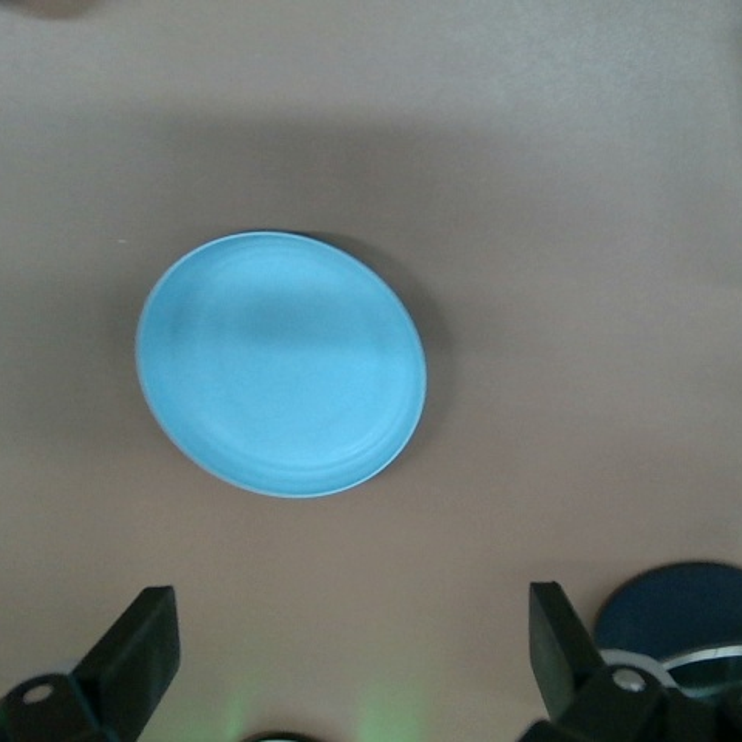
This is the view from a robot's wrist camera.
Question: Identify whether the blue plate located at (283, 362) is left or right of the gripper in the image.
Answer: In the photo, the blue plate located at (283, 362) is found to the left of the gripper.

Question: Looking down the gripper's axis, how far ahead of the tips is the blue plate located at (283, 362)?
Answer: The gripper's remaining advance to be level with the blue plate located at (283, 362) is 0.277m.

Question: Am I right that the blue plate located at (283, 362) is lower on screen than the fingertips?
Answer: No.

